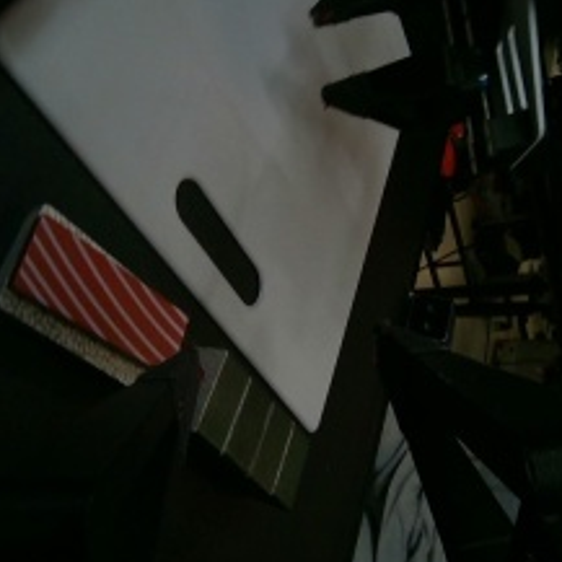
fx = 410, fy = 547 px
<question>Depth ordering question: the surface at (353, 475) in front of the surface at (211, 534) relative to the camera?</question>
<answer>No</answer>
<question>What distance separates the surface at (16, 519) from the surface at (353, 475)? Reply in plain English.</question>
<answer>A straight line from the surface at (16, 519) to the surface at (353, 475) would be 31.4 cm long.</answer>
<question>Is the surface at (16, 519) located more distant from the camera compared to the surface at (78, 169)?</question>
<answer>No</answer>
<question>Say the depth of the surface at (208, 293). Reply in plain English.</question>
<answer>The camera sees the surface at (208, 293) at a depth of 24.7 cm.</answer>
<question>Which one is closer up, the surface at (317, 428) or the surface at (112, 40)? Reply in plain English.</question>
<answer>Measured from the camera, the closer of the surface at (317, 428) and the surface at (112, 40) is the surface at (112, 40).</answer>
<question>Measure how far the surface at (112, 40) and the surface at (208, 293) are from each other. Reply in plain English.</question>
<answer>The surface at (208, 293) lies at a distance from the surface at (112, 40) of about 11.5 cm.</answer>
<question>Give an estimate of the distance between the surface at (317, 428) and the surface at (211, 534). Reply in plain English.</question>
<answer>The distance from the surface at (317, 428) to the surface at (211, 534) is 10.4 cm.</answer>
